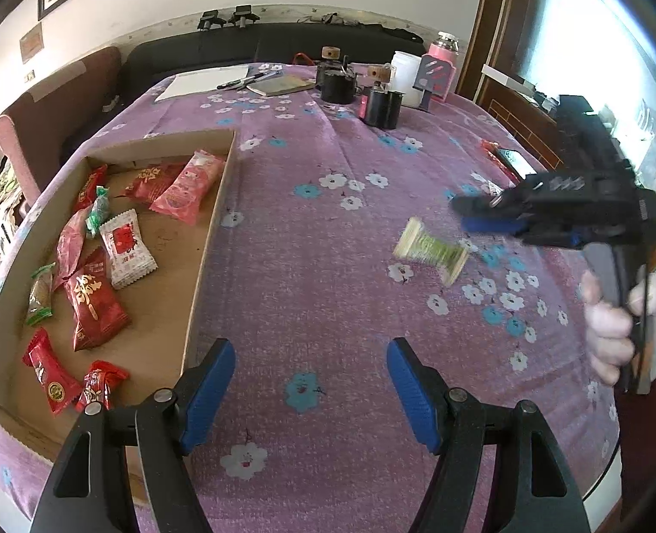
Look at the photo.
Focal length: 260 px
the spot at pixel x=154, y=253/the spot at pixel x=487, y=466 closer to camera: the spot at pixel x=487, y=466
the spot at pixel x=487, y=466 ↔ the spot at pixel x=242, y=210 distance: 27.7 cm
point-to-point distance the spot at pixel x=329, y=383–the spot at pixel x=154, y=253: 15.8 cm
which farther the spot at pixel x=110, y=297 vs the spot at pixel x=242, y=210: the spot at pixel x=242, y=210
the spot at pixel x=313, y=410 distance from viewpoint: 13.3 cm
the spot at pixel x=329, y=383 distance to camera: 14.4 cm
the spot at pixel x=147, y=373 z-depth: 12.3 cm
